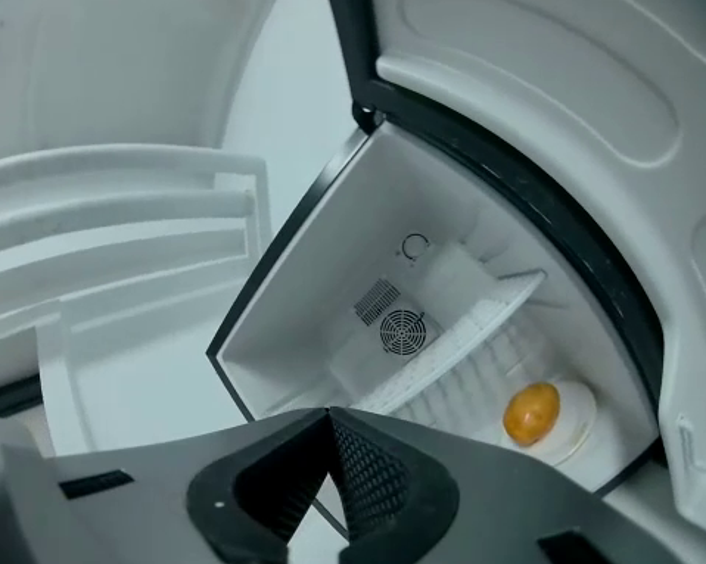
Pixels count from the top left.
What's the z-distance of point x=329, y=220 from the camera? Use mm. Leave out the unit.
241

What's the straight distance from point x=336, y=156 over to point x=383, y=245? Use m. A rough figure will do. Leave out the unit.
0.21

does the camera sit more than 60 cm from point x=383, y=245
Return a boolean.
false

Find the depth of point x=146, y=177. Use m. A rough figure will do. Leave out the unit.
0.78

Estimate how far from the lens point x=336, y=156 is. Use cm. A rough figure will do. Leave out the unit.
21

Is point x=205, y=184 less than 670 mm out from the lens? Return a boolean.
false

